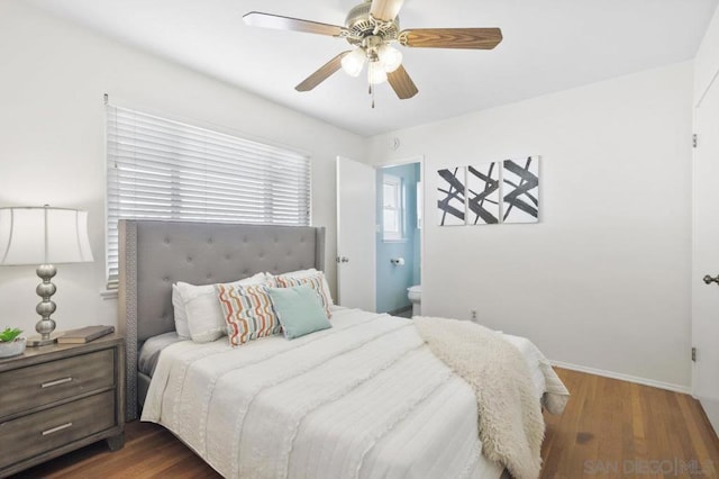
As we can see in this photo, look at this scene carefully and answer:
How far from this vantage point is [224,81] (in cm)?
281

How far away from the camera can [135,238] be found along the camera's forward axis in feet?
6.98

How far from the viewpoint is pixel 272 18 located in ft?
4.97

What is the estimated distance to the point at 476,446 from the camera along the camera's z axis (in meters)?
1.30

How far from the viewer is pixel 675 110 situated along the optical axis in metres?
2.55

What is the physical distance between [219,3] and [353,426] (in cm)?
223

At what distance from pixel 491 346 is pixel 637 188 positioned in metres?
2.04

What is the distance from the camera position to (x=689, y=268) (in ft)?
8.22

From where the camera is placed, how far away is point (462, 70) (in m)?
2.63

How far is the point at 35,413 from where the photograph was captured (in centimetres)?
159

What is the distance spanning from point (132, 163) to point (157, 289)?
0.90m

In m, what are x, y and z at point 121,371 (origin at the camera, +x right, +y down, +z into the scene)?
(-1.33, 0.74, 1.88)

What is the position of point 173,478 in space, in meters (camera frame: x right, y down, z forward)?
(-0.92, 1.18, 1.66)

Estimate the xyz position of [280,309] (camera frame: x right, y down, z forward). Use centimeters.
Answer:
(-51, 46, 218)

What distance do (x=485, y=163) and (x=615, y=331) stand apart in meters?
1.87

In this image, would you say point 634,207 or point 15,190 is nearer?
point 15,190

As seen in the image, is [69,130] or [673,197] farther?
[673,197]

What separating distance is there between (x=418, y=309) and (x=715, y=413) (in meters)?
2.96

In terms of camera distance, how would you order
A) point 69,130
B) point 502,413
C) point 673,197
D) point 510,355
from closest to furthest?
point 502,413
point 510,355
point 69,130
point 673,197

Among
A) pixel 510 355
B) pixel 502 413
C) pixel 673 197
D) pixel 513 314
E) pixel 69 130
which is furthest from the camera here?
pixel 513 314

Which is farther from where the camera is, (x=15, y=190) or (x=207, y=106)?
(x=207, y=106)

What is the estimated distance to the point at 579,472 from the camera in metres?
1.69

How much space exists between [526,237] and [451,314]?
1.13 metres
